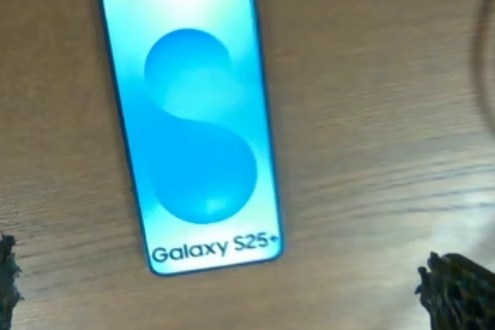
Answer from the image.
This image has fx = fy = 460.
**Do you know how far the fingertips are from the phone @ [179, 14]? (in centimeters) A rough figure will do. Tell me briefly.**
Straight-line range from the fingertips to the phone @ [179, 14]: 16 cm.

